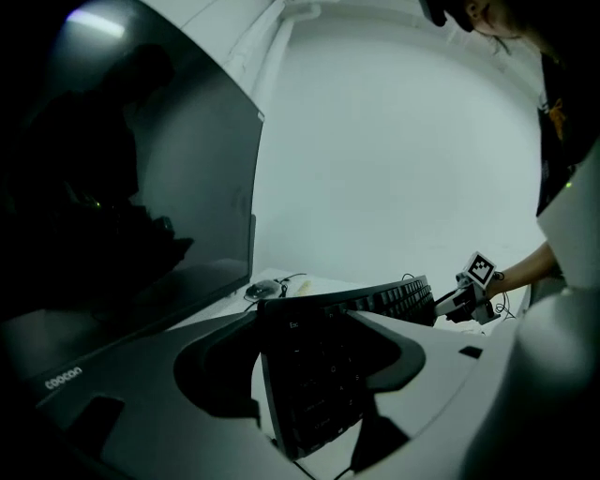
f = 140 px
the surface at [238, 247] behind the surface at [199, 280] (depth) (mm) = 78
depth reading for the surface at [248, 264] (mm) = 287
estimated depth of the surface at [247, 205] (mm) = 256
